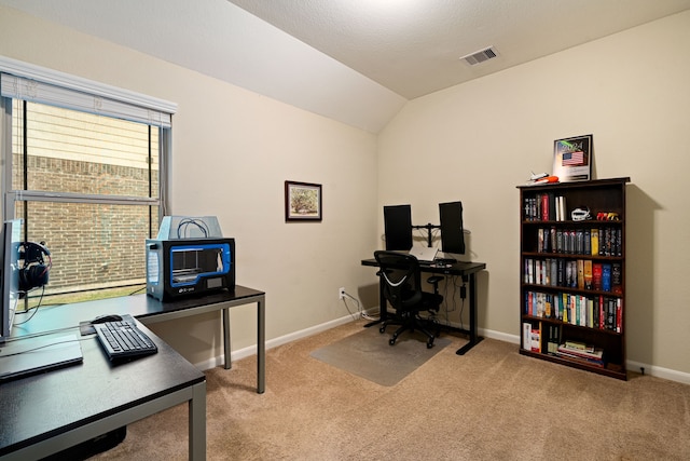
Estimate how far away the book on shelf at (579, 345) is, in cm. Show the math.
Opposite edges: (562, 344), (593, 349)
Physical size ≈ 26.1 cm
Apparent size = √((593 - 562)² + (349 - 344)²) = 31 px
Focal length ≈ 330 px
Distance = focal length · physical size / apparent size = 330 · 26.1 / 31 = 277.8 cm
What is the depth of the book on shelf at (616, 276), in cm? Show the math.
Opposite edges: (617, 262), (617, 293)
Physical size ≈ 24.2 cm
Apparent size = 293 - 262 = 31 px
Distance = focal length · physical size / apparent size = 330 · 24.2 / 31 = 257.6 cm
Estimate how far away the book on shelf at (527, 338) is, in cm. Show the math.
Opposite edges: (526, 322), (526, 350)
Physical size ≈ 25.4 cm
Apparent size = 350 - 322 = 28 px
Distance = focal length · physical size / apparent size = 330 · 25.4 / 28 = 299.4 cm
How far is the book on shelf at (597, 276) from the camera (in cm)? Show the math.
Opposite edges: (597, 262), (596, 290)
Physical size ≈ 22.8 cm
Apparent size = √((597 - 596)² + (290 - 262)²) = 28 px
Distance = focal length · physical size / apparent size = 330 · 22.8 / 28 = 268.7 cm
